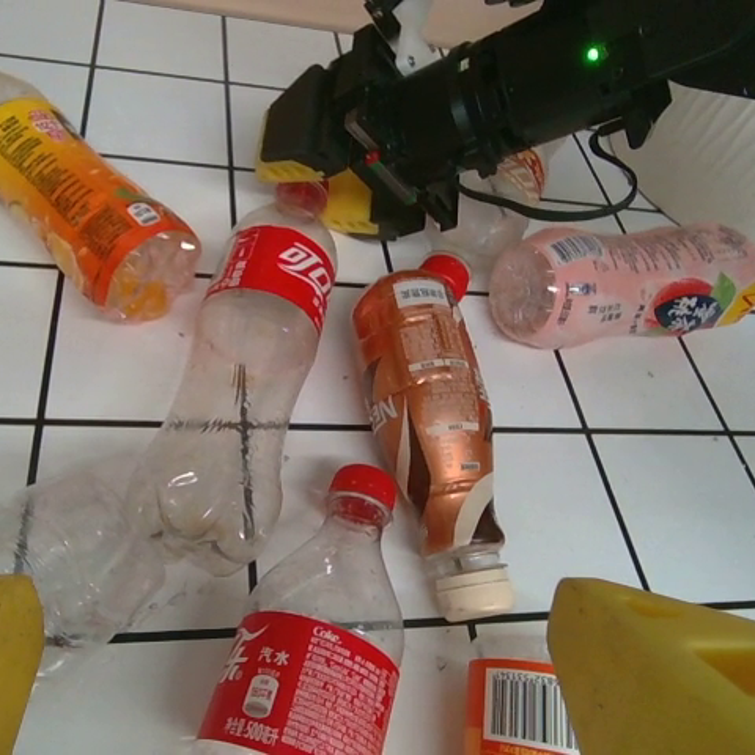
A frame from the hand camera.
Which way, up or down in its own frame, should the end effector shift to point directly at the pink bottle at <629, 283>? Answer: down
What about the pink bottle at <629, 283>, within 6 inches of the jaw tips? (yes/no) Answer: no
